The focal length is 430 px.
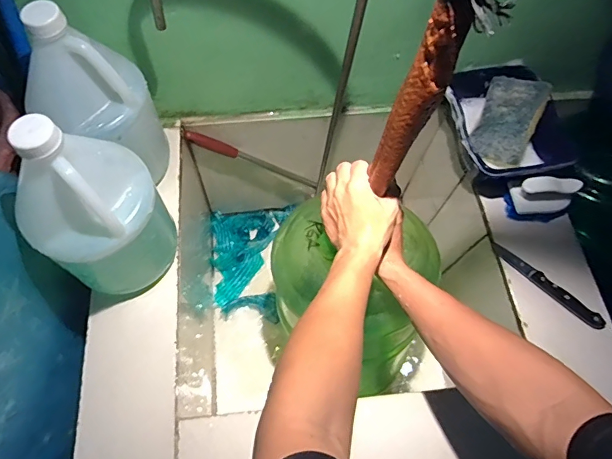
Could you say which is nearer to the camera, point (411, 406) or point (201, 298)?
point (411, 406)

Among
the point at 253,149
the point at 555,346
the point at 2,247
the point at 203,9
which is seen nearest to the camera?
the point at 2,247

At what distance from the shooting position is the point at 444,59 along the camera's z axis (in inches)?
13.48

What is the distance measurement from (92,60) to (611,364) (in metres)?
0.795

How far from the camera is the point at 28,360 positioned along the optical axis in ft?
1.651

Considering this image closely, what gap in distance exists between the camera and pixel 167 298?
0.615 meters

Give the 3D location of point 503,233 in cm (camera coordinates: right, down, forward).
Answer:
(31.4, 0.5, 70.2)

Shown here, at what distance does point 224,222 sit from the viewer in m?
1.048

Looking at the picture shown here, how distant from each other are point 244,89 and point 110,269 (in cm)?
35.7

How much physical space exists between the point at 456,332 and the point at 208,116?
0.528 metres

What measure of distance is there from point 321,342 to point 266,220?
2.346 ft

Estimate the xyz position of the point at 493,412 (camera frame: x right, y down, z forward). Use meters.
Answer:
(0.176, 0.173, 0.422)

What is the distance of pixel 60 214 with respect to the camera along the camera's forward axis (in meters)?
0.446

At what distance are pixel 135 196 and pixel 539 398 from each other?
0.451 m

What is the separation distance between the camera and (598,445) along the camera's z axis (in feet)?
1.131

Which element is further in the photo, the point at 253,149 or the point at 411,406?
the point at 253,149

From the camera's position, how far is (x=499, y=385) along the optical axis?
421mm

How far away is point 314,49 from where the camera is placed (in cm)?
64.4

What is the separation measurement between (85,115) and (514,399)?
55.2 cm

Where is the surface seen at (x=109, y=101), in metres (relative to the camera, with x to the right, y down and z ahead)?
(-0.246, -0.161, 0.524)

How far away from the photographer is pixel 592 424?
0.359 m

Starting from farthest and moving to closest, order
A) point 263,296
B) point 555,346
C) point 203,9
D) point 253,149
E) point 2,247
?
point 263,296, point 253,149, point 555,346, point 203,9, point 2,247

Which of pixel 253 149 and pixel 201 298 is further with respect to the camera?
pixel 201 298
